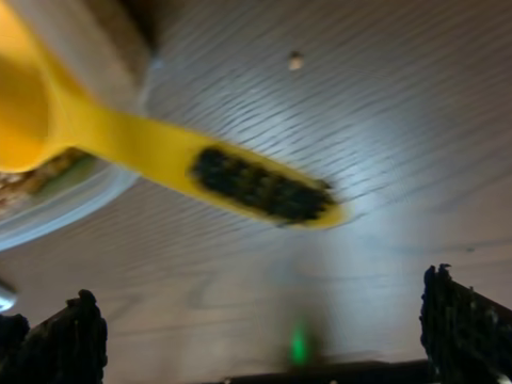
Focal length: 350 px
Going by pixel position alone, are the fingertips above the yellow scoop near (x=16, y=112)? no
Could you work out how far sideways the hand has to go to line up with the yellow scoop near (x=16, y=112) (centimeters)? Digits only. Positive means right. -9.3
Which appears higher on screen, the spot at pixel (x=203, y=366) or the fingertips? the fingertips
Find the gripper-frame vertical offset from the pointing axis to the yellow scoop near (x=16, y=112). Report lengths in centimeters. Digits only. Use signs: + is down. -4.2
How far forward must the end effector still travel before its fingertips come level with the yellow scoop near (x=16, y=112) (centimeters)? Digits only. 6.5
